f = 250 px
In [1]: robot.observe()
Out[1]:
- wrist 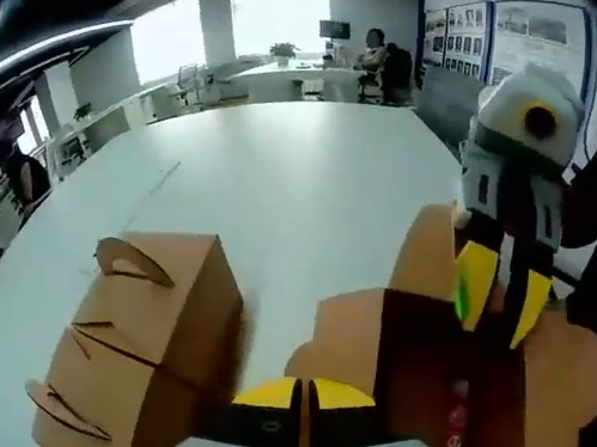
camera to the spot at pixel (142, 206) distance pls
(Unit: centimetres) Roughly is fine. 37 cm
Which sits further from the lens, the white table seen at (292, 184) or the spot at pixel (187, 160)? the spot at pixel (187, 160)
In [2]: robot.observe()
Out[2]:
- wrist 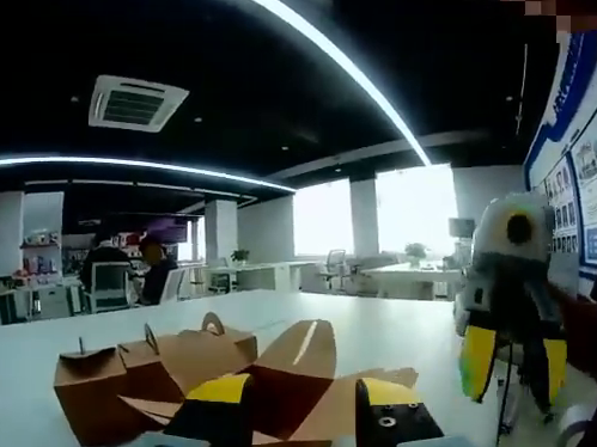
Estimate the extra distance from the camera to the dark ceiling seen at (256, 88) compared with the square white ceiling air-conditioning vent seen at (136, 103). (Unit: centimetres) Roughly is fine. 50 cm
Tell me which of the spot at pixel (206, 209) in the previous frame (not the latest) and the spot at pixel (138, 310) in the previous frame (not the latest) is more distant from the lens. the spot at pixel (206, 209) in the previous frame (not the latest)
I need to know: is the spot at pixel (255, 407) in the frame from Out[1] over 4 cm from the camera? yes
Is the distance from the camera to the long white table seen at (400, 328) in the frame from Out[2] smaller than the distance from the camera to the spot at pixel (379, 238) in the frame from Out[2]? yes
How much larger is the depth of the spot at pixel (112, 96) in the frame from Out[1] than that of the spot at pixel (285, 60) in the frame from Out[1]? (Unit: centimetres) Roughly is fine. 96 cm
